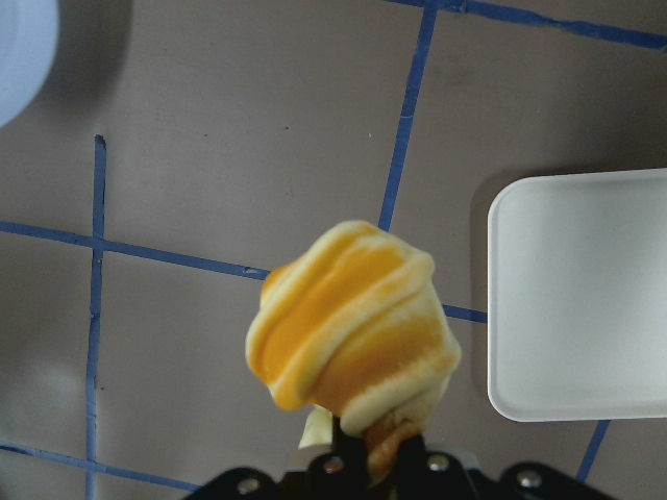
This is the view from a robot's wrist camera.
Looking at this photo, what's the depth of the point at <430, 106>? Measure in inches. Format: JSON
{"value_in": 14.7}
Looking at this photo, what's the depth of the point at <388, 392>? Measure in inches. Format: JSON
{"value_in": 5.2}
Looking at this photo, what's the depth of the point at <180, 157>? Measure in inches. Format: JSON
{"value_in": 15.7}
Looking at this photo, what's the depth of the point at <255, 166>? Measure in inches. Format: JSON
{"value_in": 15.6}
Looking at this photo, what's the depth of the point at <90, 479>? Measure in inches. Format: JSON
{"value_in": 19.7}
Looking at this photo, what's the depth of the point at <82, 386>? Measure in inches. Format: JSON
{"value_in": 18.5}
